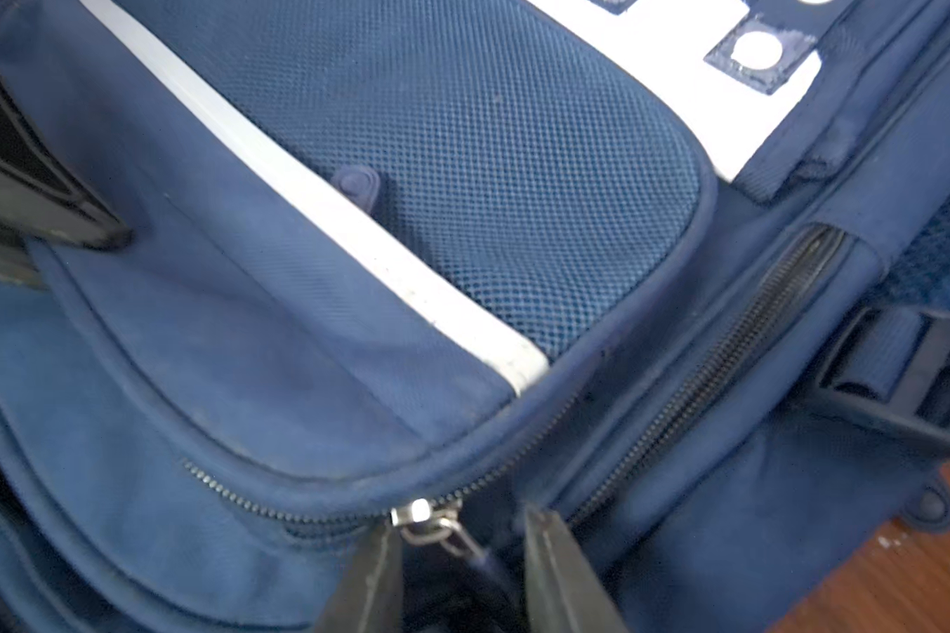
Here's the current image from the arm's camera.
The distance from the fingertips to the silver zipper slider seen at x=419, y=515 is 0.5 cm.
